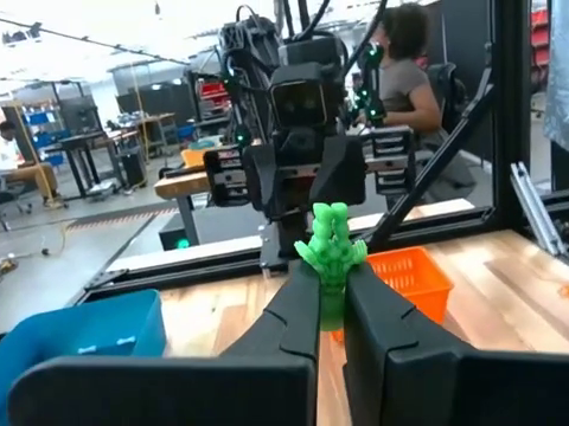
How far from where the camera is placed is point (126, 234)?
382.5cm

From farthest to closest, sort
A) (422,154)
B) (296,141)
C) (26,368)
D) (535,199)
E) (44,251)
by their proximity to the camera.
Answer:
(44,251) > (422,154) > (535,199) > (26,368) > (296,141)

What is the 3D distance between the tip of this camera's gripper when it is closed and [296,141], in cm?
24.2

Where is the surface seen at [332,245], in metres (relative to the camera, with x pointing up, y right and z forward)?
(-0.009, 0.013, 0.101)

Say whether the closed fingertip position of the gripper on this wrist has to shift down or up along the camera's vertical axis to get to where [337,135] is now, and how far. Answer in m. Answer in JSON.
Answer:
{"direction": "up", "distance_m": 0.083}

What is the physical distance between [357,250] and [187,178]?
162.6 cm

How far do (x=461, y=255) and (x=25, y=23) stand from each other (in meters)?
5.59

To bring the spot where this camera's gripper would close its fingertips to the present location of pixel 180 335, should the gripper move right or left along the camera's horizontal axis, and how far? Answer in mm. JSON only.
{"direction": "left", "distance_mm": 155}

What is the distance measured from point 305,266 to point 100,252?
12.463ft

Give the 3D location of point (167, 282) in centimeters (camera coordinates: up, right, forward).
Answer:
(-12.1, -20.3, 67.2)

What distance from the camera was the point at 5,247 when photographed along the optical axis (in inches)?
159.17

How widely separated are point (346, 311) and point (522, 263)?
0.55 metres

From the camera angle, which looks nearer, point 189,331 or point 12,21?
point 189,331

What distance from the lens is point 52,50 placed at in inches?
185.40

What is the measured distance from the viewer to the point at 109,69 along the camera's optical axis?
494.3 cm

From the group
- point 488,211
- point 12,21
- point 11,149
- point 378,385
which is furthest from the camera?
point 11,149

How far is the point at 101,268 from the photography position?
3.16m

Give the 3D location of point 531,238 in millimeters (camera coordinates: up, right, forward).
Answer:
(-40, 389, 591)

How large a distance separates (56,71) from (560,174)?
17.714 feet

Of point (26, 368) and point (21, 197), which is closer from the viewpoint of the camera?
point (26, 368)

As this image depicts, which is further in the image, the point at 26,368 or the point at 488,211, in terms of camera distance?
the point at 488,211

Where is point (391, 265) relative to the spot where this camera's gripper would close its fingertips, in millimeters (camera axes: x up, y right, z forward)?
(-52, 134, 411)

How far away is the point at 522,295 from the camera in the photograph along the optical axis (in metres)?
0.47

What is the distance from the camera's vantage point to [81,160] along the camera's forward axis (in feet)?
17.19

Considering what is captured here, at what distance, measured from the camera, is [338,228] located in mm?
102

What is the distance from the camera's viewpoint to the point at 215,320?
55.0 cm

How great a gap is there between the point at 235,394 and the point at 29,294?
11.592ft
